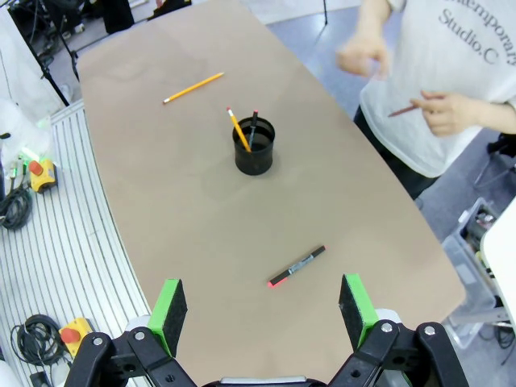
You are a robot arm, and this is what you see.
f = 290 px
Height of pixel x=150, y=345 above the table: 18.1in
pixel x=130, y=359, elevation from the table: 18.1in
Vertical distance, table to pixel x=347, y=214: 0.0in
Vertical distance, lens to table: 22.2in
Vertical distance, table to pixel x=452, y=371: 19.1in
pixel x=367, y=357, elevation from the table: 18.5in
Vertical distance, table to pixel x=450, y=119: 8.4in
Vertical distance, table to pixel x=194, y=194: 0.0in
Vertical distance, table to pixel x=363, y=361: 18.6in
